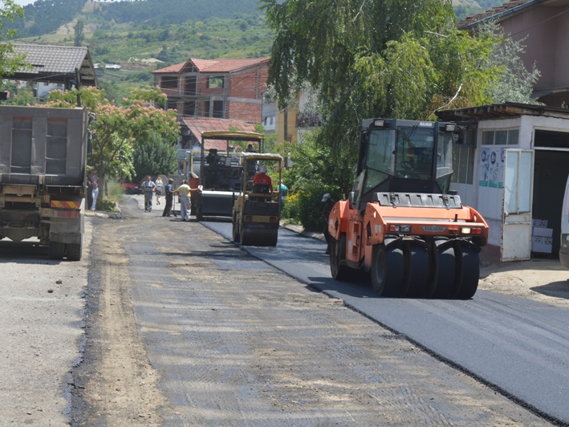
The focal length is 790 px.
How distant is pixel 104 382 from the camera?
7.00 metres

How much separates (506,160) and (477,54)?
206 inches

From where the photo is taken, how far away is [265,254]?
1948cm

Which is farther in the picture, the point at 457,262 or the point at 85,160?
the point at 85,160

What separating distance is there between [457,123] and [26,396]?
15.3 metres

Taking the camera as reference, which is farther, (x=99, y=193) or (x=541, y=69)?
(x=99, y=193)

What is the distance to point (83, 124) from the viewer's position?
16.1 metres

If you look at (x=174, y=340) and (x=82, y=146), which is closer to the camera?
(x=174, y=340)

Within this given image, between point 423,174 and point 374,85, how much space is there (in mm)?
6591

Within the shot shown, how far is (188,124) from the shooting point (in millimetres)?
67854

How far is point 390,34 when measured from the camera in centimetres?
2137

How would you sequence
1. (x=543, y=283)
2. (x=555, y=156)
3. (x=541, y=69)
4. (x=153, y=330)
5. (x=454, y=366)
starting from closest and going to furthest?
1. (x=454, y=366)
2. (x=153, y=330)
3. (x=543, y=283)
4. (x=555, y=156)
5. (x=541, y=69)

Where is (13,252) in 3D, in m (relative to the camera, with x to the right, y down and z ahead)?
(-5.87, 0.84, 17.14)

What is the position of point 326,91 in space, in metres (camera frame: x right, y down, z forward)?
(1.15, -3.37, 21.86)

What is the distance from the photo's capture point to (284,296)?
12563mm

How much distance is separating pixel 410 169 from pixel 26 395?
8.68 m

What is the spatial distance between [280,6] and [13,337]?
15783 mm

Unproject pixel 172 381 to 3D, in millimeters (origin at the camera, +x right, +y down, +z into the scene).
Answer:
(-1006, 1505, 7095)

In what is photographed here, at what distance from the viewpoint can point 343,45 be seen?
21004 millimetres

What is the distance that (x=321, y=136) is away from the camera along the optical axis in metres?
21.7

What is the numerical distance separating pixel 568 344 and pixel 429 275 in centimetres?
365

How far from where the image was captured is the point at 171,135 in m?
39.0

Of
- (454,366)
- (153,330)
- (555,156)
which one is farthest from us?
(555,156)
